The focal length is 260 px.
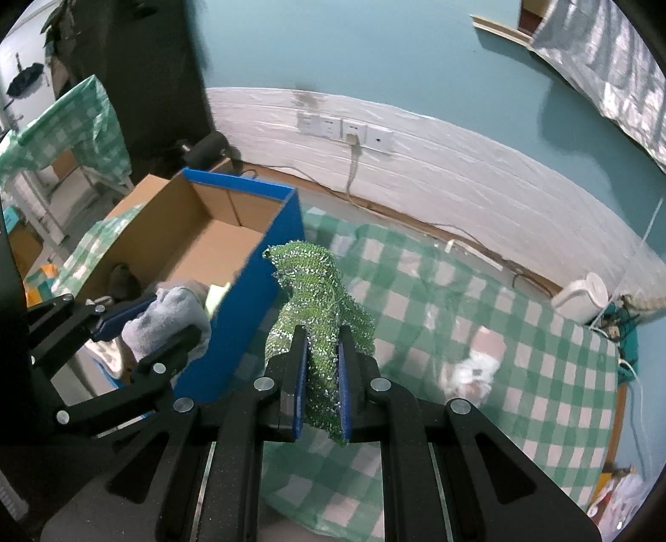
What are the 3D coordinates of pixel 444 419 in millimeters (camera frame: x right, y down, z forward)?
(33, 44, 64)

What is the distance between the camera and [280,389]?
0.075 metres

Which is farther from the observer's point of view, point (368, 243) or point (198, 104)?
point (198, 104)

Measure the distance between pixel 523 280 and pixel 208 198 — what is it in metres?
0.996

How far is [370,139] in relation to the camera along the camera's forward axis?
0.740 metres

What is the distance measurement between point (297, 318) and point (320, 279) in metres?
0.019

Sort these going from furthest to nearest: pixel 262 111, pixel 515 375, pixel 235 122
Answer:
pixel 235 122 → pixel 262 111 → pixel 515 375

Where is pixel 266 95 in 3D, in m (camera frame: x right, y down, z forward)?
(-0.231, -0.628, 0.763)

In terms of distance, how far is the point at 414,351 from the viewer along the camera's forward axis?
12.32 inches

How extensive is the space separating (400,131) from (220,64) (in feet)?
2.420

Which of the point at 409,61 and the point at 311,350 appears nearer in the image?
the point at 311,350

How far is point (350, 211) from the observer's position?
964 millimetres

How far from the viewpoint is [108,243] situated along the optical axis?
0.407 meters

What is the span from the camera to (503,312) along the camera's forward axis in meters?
0.328

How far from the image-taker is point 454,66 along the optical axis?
1.438ft

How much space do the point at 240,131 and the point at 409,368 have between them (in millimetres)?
1089

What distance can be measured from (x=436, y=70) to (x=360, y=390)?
0.709 metres

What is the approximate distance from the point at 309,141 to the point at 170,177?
2.103 ft

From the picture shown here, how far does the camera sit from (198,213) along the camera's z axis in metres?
0.425

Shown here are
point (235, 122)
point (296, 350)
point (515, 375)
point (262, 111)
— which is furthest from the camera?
point (235, 122)

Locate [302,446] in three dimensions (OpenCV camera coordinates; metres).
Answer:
(-0.032, 0.193, 0.241)

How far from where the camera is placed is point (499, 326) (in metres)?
0.323

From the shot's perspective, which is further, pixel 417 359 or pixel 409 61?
pixel 409 61
